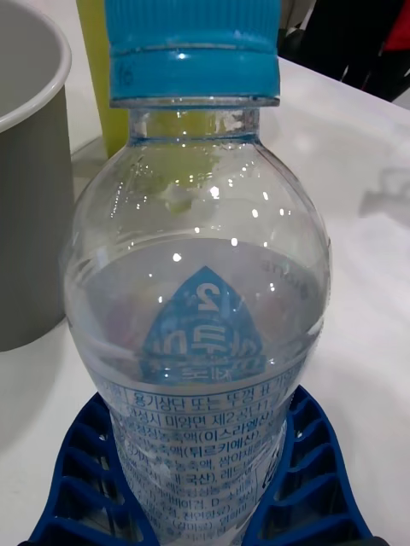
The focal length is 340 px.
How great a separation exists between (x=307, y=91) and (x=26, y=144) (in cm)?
71.1

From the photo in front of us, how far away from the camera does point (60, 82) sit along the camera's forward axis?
0.172m

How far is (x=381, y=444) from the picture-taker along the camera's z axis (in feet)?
1.028

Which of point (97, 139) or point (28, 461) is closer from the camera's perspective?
point (28, 461)

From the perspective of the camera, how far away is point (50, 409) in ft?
0.952

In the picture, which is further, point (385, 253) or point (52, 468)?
point (385, 253)

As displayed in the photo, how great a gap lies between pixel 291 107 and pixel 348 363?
1.723 ft

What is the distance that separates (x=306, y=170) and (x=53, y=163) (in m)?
0.446

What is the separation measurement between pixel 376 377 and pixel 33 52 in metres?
0.417

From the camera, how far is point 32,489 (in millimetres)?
256

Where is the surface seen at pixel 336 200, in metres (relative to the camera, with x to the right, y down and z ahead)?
(0.205, -0.115, 0.516)

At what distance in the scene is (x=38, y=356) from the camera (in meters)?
0.315

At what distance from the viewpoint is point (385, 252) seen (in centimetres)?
46.5

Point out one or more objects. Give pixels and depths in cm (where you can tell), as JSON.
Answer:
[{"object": "gray bin", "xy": [26, 213], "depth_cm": 19.8}, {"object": "plastic bottle", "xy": [201, 256]}, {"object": "green bin", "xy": [94, 51], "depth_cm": 34.3}]

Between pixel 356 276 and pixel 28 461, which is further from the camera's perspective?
pixel 356 276

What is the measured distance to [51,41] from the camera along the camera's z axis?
0.205m

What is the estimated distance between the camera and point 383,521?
0.908 feet

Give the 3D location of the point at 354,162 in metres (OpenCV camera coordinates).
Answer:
(0.265, -0.197, 0.584)
